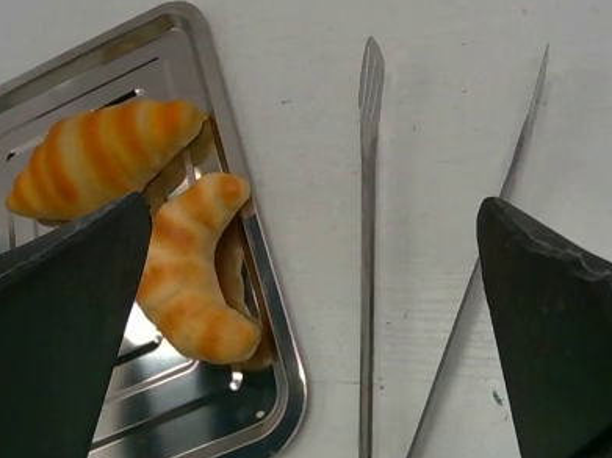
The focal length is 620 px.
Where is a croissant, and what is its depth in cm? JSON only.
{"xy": [182, 299], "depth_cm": 35.5}
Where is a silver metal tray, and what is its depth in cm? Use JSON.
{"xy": [185, 422], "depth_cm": 36.3}
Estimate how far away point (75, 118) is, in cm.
43.0
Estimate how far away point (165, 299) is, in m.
0.356
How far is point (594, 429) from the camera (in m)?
0.084
